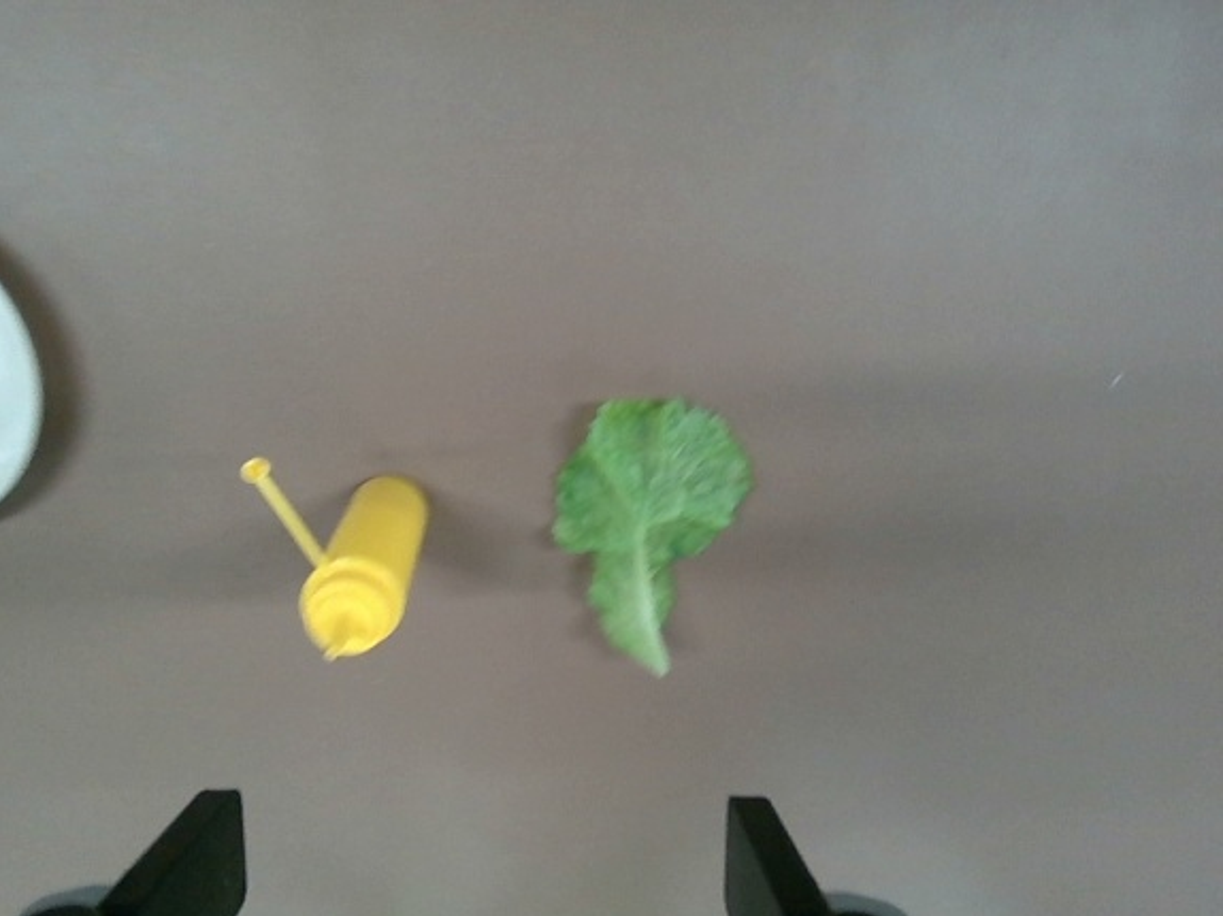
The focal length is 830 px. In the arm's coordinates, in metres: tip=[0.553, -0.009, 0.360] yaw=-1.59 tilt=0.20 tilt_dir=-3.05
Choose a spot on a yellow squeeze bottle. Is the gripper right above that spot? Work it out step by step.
Yellow squeeze bottle: at (354, 595)
Going straight down, the gripper lands at: (508, 432)
Gap right in the image ~ -0.070 m
Gap up in the image ~ -0.042 m
Image right, in the arm's axes = (cos(yaw), sin(yaw)) = (cos(-1.59), sin(-1.59)) = (-0.019, -1.000)
Image up, in the arm's axes = (-sin(yaw), cos(yaw)) = (1.000, -0.019)
Move = gap right * image right + gap up * image up = -0.070 * (-0.019, -1.000) + (-0.042) * (1.000, -0.019) = (-0.041, 0.071) m
New position = tip + move = (0.553, -0.009) + (-0.041, 0.071) = (0.512, 0.062) m
Distance to move = sqrt((-0.041)**2 + 0.071**2) = 0.082 m
Lined up (within 0.02 m)? 0.082 >= 0.02, so no
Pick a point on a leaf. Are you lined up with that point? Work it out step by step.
Leaf: at (657, 478)
Going straight down, the gripper lands at: (508, 432)
Gap right in the image ~ 0.090 m
Gap up in the image ~ -0.026 m
Image right, in the arm's axes = (cos(yaw), sin(yaw)) = (cos(-1.59), sin(-1.59)) = (-0.019, -1.000)
Image up, in the arm's axes = (-sin(yaw), cos(yaw)) = (1.000, -0.019)
Move = gap right * image right + gap up * image up = 0.090 * (-0.019, -1.000) + (-0.026) * (1.000, -0.019) = (-0.028, -0.090) m
New position = tip + move = (0.553, -0.009) + (-0.028, -0.090) = (0.525, -0.099) m
Distance to move = sqrt((-0.028)**2 + (-0.090)**2) = 0.094 m
Lined up (within 0.02 m)? 0.094 >= 0.02, so no
